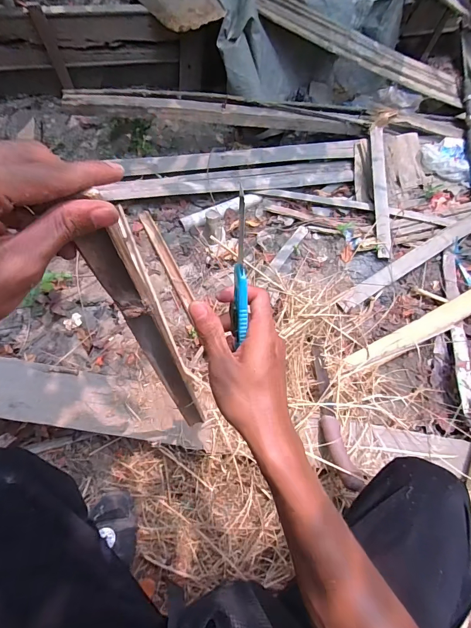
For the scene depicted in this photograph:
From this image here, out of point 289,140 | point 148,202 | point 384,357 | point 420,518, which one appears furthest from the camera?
point 289,140

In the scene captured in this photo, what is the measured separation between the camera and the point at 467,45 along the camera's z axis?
1.297 meters

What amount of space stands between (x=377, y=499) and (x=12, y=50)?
4.966 feet

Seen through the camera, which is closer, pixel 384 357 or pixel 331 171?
pixel 384 357

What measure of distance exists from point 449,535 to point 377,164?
1.014 meters

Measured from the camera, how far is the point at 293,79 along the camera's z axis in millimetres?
1301

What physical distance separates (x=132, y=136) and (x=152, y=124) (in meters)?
0.098

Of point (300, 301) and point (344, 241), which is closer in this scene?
point (300, 301)

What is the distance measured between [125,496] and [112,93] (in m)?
1.100

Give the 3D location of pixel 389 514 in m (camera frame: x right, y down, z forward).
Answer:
(0.191, 0.247, 0.430)

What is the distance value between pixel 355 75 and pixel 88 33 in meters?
1.007

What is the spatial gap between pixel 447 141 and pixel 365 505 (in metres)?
1.249

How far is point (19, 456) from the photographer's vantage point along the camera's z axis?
416mm

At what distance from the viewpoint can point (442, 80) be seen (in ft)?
4.131

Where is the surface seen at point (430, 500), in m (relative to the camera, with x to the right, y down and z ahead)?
(0.233, 0.223, 0.415)

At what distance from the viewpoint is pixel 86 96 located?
1.024 meters

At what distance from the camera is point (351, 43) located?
119.0cm

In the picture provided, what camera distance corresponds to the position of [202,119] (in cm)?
110.6

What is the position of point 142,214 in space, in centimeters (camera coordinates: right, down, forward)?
(-28.9, -30.7, 107.5)

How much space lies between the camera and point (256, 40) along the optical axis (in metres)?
1.099

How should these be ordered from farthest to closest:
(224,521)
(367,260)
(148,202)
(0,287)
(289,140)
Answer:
(289,140), (148,202), (367,260), (224,521), (0,287)

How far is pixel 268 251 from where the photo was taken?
1023 millimetres

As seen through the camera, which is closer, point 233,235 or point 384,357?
point 384,357
